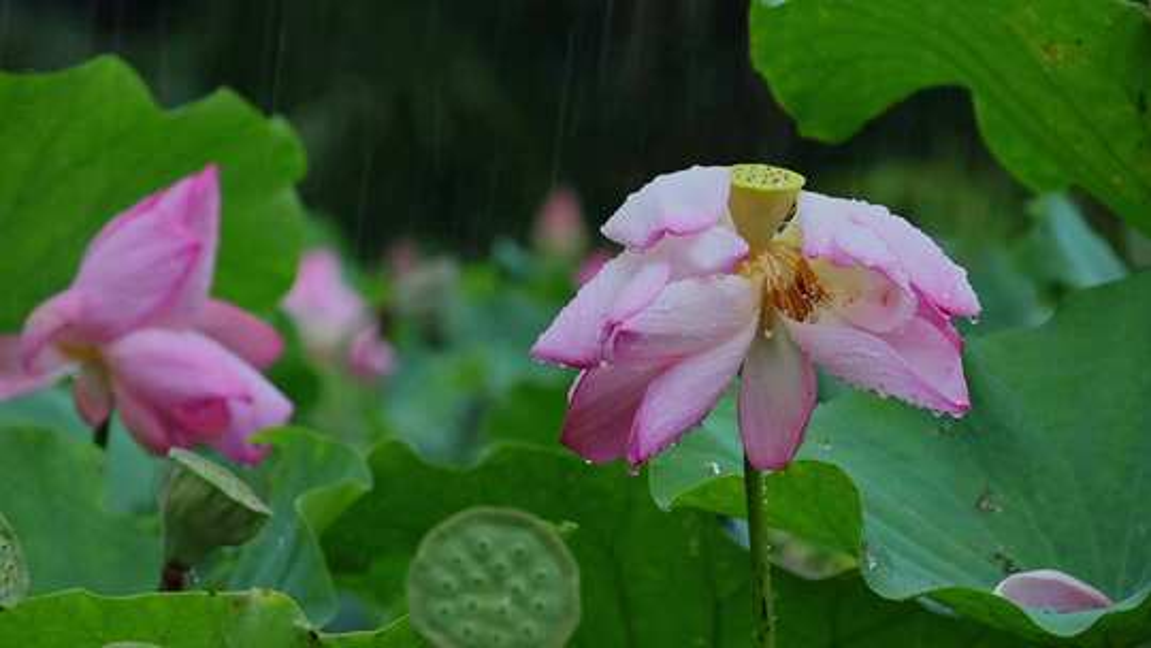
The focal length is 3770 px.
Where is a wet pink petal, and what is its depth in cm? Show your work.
Location: (631, 293)
Edges: (533, 354), (730, 231)
Apparent size = √((730 - 533)² + (354 - 231)²) = 232 px
True size ≈ 9.4 cm
Depth = focal length × true size / apparent size = 3770 × 9.4 / 232 = 152.8 cm
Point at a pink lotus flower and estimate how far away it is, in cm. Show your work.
Location: (751, 314)
Edges: (533, 348), (968, 284)
Apparent size = √((968 - 533)² + (348 - 284)²) = 440 px
True size ≈ 18.0 cm
Depth = focal length × true size / apparent size = 3770 × 18.0 / 440 = 154.2 cm
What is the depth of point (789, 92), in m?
2.098
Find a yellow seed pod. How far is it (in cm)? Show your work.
Location: (762, 201)
Edges: (749, 244), (772, 167)
Apparent size = √((772 - 749)² + (244 - 167)²) = 80 px
True size ≈ 3.3 cm
Depth = focal length × true size / apparent size = 3770 × 3.3 / 80 = 155.5 cm
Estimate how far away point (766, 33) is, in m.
2.003
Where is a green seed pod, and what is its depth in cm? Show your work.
Location: (205, 510)
Edges: (177, 448), (222, 546)
Apparent size = √((222 - 177)² + (546 - 448)²) = 108 px
True size ≈ 4.9 cm
Depth = focal length × true size / apparent size = 3770 × 4.9 / 108 = 171.0 cm
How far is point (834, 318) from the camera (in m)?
1.554
